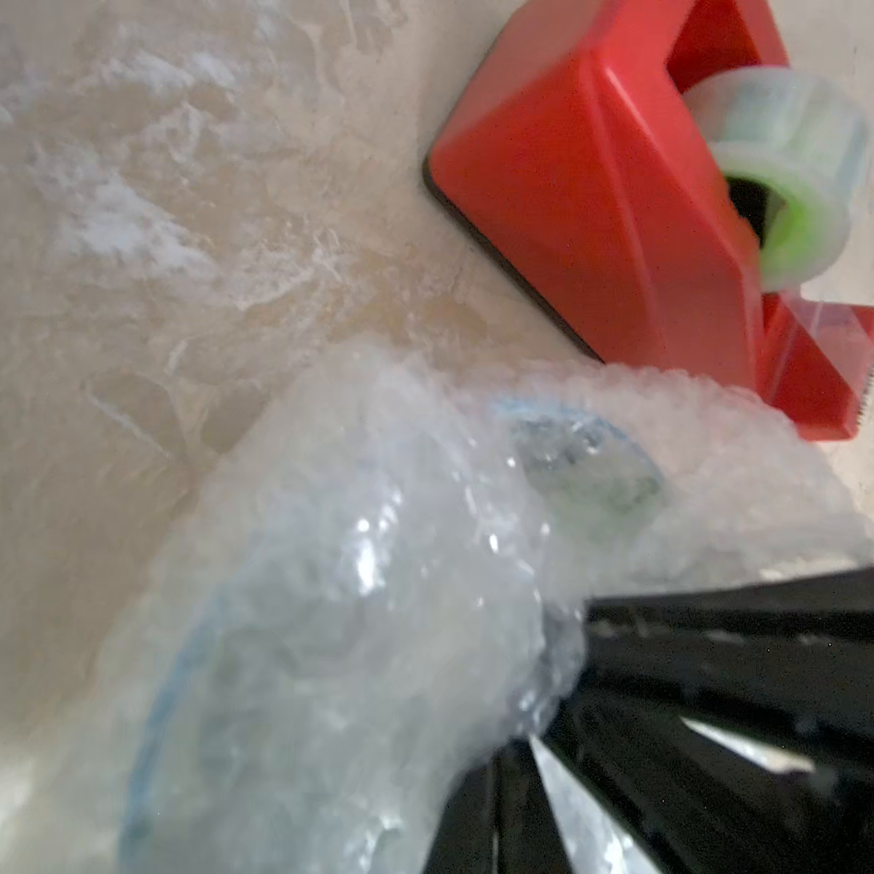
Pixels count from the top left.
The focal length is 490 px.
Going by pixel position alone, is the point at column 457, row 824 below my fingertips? Yes
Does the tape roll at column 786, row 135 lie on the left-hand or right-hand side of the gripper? Right
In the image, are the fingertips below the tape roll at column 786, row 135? Yes
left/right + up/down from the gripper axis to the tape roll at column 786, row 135 Right by 59 mm / up by 93 mm
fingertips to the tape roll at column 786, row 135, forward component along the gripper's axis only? 56 mm
